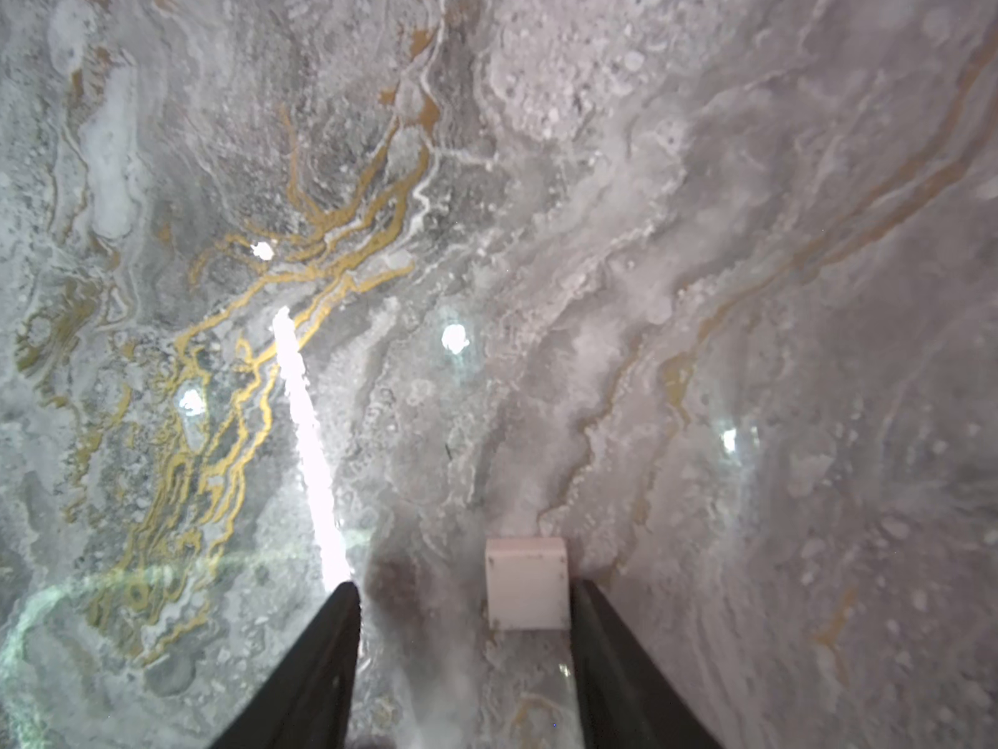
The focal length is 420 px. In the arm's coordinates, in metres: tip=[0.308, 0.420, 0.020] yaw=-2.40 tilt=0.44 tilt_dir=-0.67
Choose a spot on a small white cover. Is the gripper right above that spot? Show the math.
Small white cover: pixel (524, 584)
Where the gripper would land: (464, 594)
Gap right in the image ≈ 0.013 m
Gap up in the image ≈ 0.004 m
Image right, in the arm's axes = (cos(yaw), sin(yaw)) = (cos(-2.40), sin(-2.40)) = (-0.737, -0.675)
Image up, in the arm's axes = (-sin(yaw), cos(yaw)) = (0.675, -0.737)
Move = gap right × image right + gap up × image up = 0.013 × (-0.737, -0.675) + 0.004 × (0.675, -0.737) = (-0.007, -0.012) m
New position = tip + move = (0.308, 0.420) + (-0.007, -0.012) = (0.301, 0.408) m
Distance to move = √((-0.007)² + (-0.012)²) = 0.014 m
Lined up (within 0.02 m)? 0.014 < 0.02, so yes
